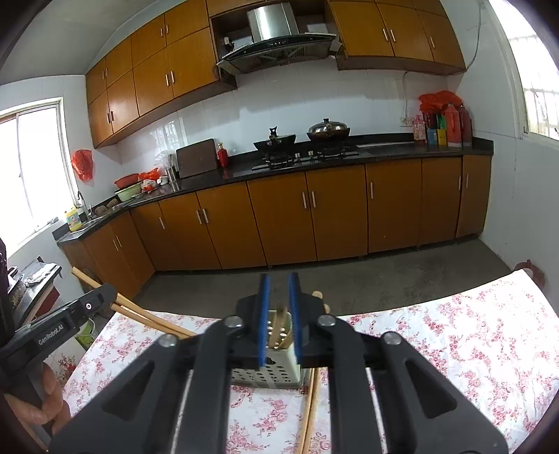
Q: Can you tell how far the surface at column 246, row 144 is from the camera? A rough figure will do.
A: roughly 176cm
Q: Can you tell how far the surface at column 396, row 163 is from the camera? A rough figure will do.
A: roughly 115cm
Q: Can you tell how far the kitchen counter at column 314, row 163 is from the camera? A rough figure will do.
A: roughly 123cm
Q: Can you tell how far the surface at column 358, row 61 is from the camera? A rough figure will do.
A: roughly 114cm
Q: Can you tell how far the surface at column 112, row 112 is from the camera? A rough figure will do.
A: roughly 135cm
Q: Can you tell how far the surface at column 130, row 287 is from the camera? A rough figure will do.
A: roughly 145cm
